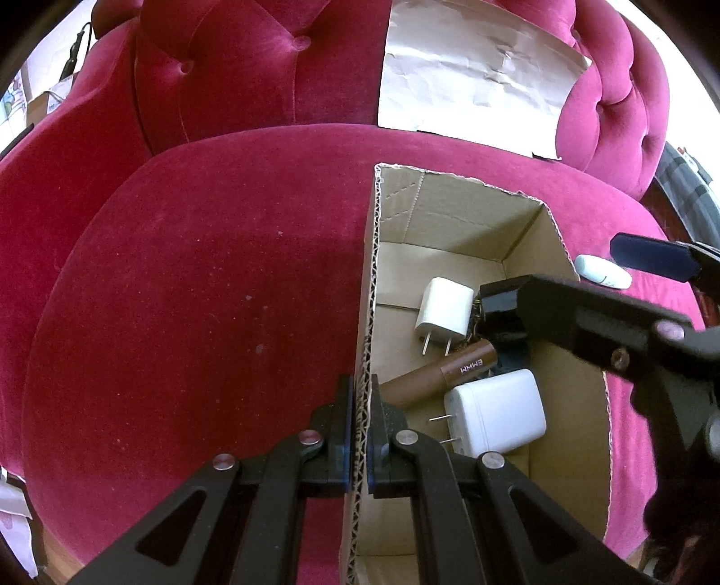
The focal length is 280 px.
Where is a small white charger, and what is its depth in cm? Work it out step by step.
Pixel: (443, 308)
Endpoints: (418, 313), (468, 323)
Apparent size = sqrt((468 - 418)^2 + (323 - 313)^2) = 51 px
Physical size ≈ 2.9 cm
Depth = focal length * physical size / apparent size = 280 * 2.9 / 51 = 15.9 cm
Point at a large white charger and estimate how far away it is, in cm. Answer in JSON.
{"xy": [494, 411], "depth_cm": 12.1}
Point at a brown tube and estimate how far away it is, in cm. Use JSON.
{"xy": [441, 373], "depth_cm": 13.7}
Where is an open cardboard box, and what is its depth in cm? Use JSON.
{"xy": [454, 211], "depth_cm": 16.8}
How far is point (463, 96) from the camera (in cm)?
28.8
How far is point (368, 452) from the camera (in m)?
0.077
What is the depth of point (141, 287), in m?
0.179
